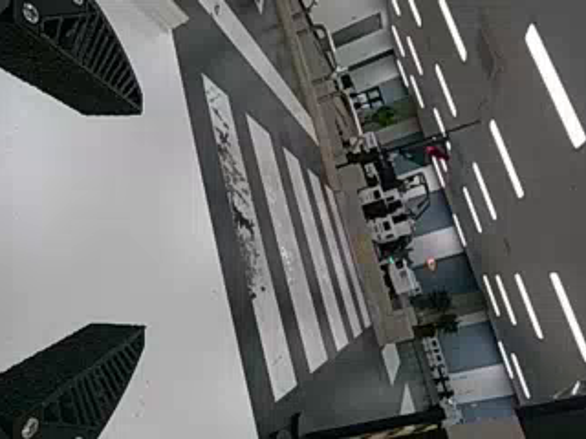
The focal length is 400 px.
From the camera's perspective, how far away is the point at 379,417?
186.85 inches

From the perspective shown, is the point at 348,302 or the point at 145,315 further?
the point at 348,302

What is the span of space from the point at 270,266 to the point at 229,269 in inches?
25.03

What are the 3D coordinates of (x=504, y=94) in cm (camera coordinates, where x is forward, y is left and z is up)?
(526.9, -281.1, 167.1)

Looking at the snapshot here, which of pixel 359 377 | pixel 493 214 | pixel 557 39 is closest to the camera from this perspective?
pixel 557 39

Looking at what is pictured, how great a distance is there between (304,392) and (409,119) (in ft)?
45.71

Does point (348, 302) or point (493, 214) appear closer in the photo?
point (348, 302)

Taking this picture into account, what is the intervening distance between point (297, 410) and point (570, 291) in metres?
4.46

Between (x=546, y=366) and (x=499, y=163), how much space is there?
4.25m

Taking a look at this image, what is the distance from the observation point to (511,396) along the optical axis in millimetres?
12933

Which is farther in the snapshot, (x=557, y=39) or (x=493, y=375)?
(x=493, y=375)

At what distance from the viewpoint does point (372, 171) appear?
9228 millimetres

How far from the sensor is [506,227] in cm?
754.2

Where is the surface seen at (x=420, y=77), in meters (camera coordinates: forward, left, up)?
(11.372, -3.644, 4.074)

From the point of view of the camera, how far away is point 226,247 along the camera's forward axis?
7.730 feet

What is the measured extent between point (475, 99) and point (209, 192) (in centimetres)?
591.2

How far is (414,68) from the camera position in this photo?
11.85 meters

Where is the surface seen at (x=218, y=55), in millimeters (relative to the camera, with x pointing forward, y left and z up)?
(3335, 626, 1384)

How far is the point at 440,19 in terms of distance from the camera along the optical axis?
24.048 feet

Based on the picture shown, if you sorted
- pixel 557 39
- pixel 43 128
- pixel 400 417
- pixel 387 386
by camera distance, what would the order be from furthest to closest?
pixel 387 386, pixel 557 39, pixel 400 417, pixel 43 128

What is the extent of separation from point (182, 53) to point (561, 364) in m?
7.58

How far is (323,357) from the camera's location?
343.7cm

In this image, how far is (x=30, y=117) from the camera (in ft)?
1.20
